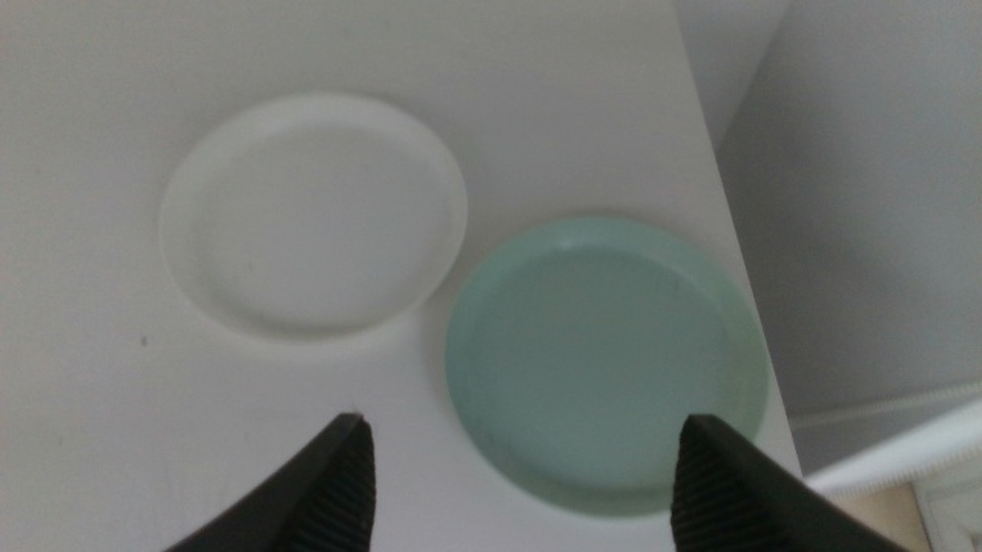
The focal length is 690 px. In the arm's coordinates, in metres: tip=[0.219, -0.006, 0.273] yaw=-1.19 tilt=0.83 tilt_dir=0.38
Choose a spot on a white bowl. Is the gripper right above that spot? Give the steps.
White bowl: pixel (315, 210)
Where the gripper would land: below the image
Error right in the image ≈ -0.124 m
Error up in the image ≈ 0.220 m
Image right, in the arm's axes = (cos(yaw), sin(yaw)) = (cos(-1.19), sin(-1.19)) = (0.372, -0.928)
Image up, in the arm's axes = (-sin(yaw), cos(yaw)) = (0.928, 0.372)
Move = error right × image right + error up × image up = -0.124 × (0.372, -0.928) + 0.220 × (0.928, 0.372) = (0.158, 0.197) m
New position = tip + move = (0.219, -0.006) + (0.158, 0.197) = (0.377, 0.191) m
Length of the move = √(0.158² + 0.197²) = 0.253 m
Lined up (within 0.02 m)? 0.253 ≥ 0.02, so no
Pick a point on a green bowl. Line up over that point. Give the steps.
Green bowl: pixel (605, 356)
Where the gripper would land: below the image
Error right in the image ≈ 0.060 m
Error up in the image ≈ 0.123 m
Image right, in the arm's axes = (cos(yaw), sin(yaw)) = (cos(-1.19), sin(-1.19)) = (0.372, -0.928)
Image up, in the arm's axes = (-sin(yaw), cos(yaw)) = (0.928, 0.372)
Move = error right × image right + error up × image up = 0.060 × (0.372, -0.928) + 0.123 × (0.928, 0.372) = (0.136, -0.010) m
New position = tip + move = (0.219, -0.006) + (0.136, -0.010) = (0.355, -0.016) m
Length of the move = √(0.136² + (-0.010)²) = 0.136 m
Already lined up (within 0.02 m)? 0.136 ≥ 0.02, so no
